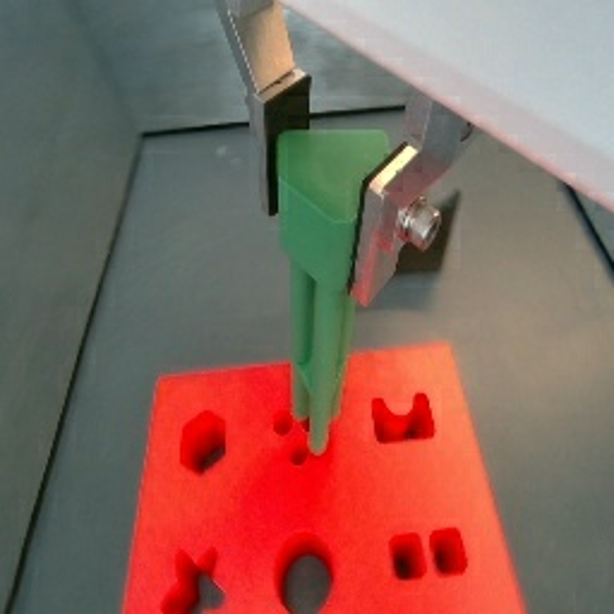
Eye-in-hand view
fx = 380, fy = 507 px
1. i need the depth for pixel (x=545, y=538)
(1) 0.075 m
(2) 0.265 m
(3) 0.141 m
(2)
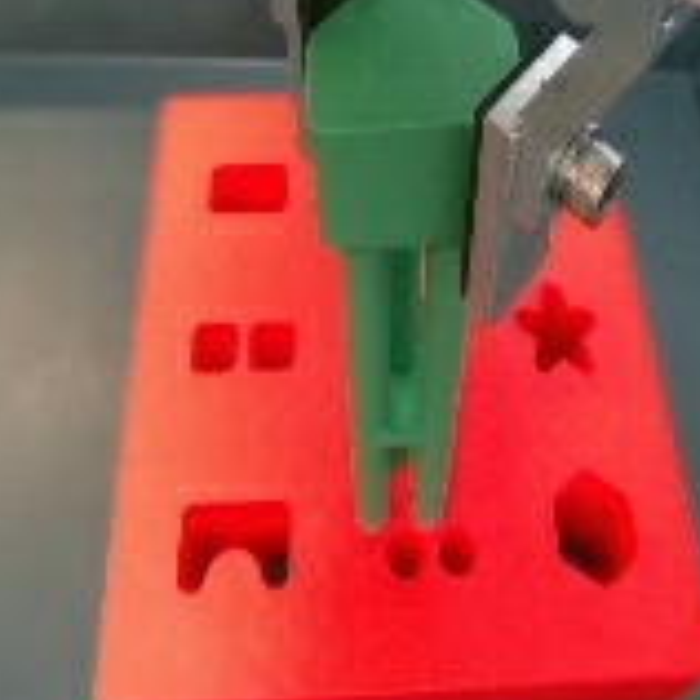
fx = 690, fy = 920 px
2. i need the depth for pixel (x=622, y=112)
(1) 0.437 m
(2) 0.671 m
(1)
